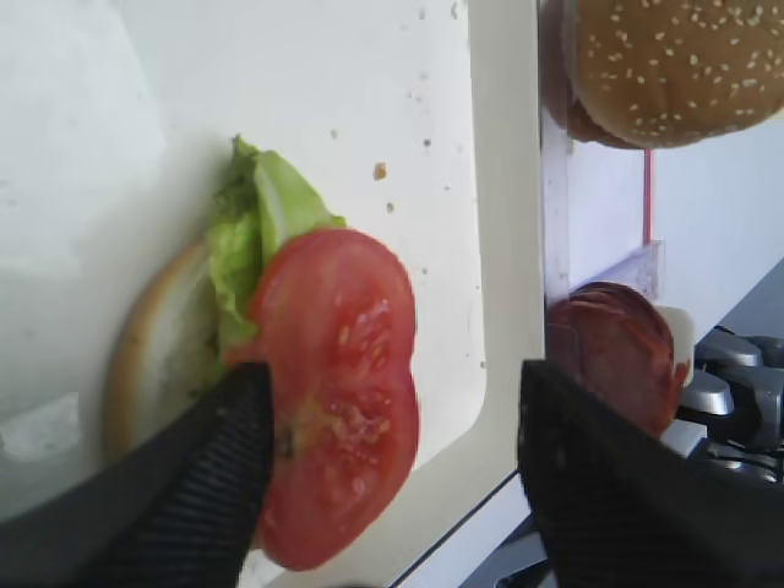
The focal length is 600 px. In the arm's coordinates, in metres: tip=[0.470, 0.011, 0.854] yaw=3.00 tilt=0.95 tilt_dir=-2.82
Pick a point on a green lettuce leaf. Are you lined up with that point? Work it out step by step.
Green lettuce leaf: pixel (267, 205)
Going straight down, the gripper lands at: (290, 384)
Gap right in the image ≈ -0.004 m
Gap up in the image ≈ 0.043 m
Image right, in the arm's axes = (cos(yaw), sin(yaw)) = (cos(3.00), sin(3.00)) = (-0.990, 0.141)
Image up, in the arm's axes = (-sin(yaw), cos(yaw)) = (-0.141, -0.990)
Move = gap right × image right + gap up × image up = -0.004 × (-0.990, 0.141) + 0.043 × (-0.141, -0.990) = (-0.002, -0.043) m
Target = tip + move = (0.470, 0.011) + (-0.002, -0.043) = (0.468, -0.032) m
Distance to move = √((-0.002)² + (-0.043)²) = 0.043 m
Lined up (within 0.02 m)? 0.043 ≥ 0.02, so no
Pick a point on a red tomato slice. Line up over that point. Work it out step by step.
Red tomato slice: pixel (333, 312)
Going straight down, the gripper lands at: (290, 384)
Gap right in the image ≈ 0.012 m
Gap up in the image ≈ 0.017 m
Image right, in the arm's axes = (cos(yaw), sin(yaw)) = (cos(3.00), sin(3.00)) = (-0.990, 0.141)
Image up, in the arm's axes = (-sin(yaw), cos(yaw)) = (-0.141, -0.990)
Move = gap right × image right + gap up × image up = 0.012 × (-0.990, 0.141) + 0.017 × (-0.141, -0.990) = (-0.014, -0.015) m
Target = tip + move = (0.470, 0.011) + (-0.014, -0.015) = (0.456, -0.004) m
Distance to move = √((-0.014)² + (-0.015)²) = 0.021 m
Lined up before moving (within 0.02 m)? 0.021 ≥ 0.02, so no
